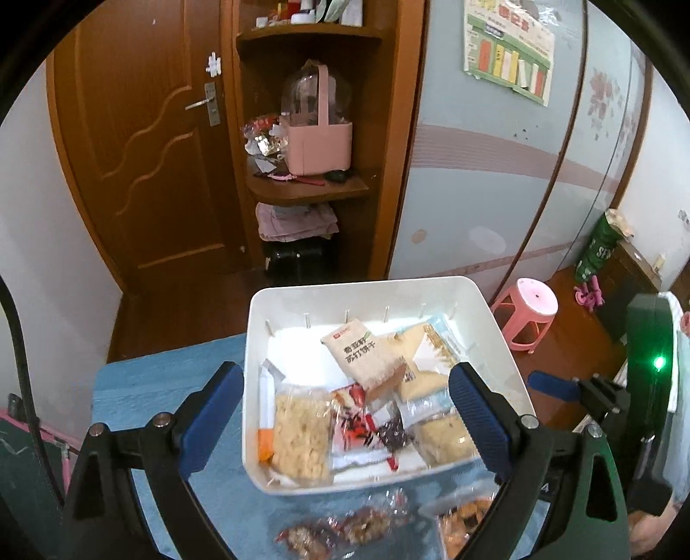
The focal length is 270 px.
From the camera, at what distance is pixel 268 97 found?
2.612 feet

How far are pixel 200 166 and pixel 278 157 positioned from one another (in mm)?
458

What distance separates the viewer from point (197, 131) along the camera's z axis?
0.808m

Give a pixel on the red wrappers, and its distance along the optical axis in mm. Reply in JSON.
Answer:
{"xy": [354, 427], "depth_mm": 254}

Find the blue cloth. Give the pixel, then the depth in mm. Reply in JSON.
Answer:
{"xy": [164, 379], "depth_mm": 315}

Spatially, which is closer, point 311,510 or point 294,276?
point 311,510

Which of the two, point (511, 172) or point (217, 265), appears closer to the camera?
point (511, 172)

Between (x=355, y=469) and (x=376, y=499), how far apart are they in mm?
46

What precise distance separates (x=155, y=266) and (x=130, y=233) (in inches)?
9.47

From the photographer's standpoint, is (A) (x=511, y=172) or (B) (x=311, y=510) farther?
(A) (x=511, y=172)

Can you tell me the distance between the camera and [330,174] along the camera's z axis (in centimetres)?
67.1

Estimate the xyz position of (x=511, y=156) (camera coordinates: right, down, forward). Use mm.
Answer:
(525, -424, 626)

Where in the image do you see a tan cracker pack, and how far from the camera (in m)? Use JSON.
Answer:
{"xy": [360, 353], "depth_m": 0.334}

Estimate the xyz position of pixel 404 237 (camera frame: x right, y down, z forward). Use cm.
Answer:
(17.9, -15.9, 75.0)

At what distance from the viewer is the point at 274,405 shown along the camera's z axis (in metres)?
0.259

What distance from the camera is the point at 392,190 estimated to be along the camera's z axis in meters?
0.588

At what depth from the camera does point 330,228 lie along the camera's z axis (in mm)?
941

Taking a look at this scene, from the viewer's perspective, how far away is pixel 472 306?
0.355m

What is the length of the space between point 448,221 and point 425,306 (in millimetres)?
479

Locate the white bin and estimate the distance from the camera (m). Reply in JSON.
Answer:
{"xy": [496, 328], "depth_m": 0.304}

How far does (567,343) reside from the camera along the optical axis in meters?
1.152
